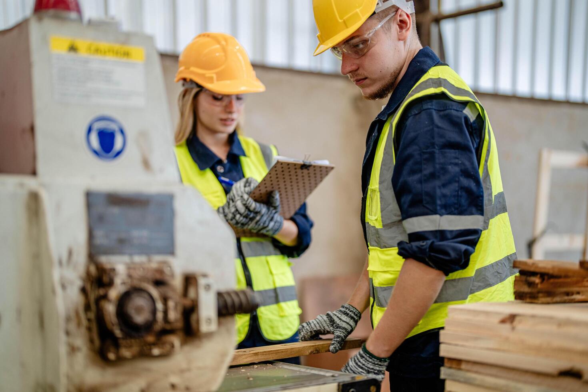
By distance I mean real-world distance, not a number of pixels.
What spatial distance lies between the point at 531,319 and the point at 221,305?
524mm

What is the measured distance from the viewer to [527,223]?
4633mm

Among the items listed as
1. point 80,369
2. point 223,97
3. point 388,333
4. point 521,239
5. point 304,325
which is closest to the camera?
point 80,369

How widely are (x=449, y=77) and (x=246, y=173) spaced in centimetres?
98

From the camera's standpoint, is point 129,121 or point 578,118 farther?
point 578,118

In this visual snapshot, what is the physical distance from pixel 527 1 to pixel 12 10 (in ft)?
12.2

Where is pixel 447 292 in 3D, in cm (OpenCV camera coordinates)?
(34, 21, 130)

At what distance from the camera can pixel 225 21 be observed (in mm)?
3479

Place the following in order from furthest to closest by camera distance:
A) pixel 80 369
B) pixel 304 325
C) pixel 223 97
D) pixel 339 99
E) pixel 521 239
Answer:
pixel 521 239 → pixel 339 99 → pixel 223 97 → pixel 304 325 → pixel 80 369

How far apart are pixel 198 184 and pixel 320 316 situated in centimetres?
67

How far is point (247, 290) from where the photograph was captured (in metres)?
0.99

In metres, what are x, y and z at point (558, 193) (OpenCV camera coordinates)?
(2.15, -0.02, 4.78)

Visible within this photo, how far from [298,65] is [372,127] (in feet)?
7.92

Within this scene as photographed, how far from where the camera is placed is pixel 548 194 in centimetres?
466

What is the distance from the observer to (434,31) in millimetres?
3941

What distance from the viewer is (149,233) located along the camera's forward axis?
3.02 feet

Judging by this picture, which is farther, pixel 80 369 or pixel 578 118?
pixel 578 118

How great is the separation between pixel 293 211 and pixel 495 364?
120 cm

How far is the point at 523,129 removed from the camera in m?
4.61

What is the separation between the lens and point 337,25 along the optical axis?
4.77ft

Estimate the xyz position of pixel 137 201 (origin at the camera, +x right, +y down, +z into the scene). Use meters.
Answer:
(-0.25, 0.01, 0.93)

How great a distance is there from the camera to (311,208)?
12.3 feet

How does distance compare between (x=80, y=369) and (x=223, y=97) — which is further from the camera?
(x=223, y=97)
